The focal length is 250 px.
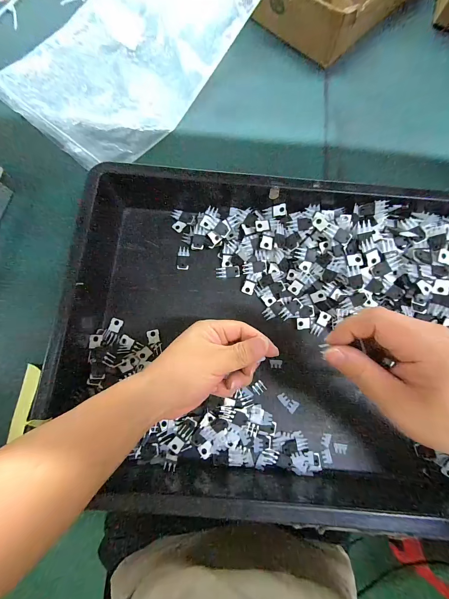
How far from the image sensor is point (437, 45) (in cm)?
49.3

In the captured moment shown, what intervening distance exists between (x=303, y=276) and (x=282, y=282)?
2.9 cm

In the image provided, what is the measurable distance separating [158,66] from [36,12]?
1.057ft

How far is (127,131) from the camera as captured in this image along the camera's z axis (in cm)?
41.5

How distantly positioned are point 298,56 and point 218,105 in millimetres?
181

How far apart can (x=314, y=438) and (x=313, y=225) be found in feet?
0.885

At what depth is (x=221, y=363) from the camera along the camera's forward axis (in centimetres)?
23.1

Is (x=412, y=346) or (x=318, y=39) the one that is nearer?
(x=412, y=346)

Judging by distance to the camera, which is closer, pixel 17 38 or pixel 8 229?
pixel 8 229

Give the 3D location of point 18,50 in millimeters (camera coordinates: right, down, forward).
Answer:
(-408, -492, 491)

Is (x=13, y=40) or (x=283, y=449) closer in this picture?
(x=283, y=449)

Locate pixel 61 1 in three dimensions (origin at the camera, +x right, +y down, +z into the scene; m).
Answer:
(-0.331, -0.604, 0.503)

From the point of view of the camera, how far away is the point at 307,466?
296 millimetres

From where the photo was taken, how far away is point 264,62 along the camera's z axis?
1.448 ft

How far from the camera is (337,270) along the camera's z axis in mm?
310

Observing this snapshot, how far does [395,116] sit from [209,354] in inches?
21.79

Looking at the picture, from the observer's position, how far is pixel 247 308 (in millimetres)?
349

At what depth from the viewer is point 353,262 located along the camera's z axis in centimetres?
30.7

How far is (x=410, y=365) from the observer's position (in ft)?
0.544

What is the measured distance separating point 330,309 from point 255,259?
12.2 centimetres

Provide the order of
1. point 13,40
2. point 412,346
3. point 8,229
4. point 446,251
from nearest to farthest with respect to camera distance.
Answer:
1. point 412,346
2. point 446,251
3. point 8,229
4. point 13,40

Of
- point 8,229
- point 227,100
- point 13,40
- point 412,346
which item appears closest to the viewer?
point 412,346

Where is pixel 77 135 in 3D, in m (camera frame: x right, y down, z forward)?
(-0.241, -0.269, 0.408)
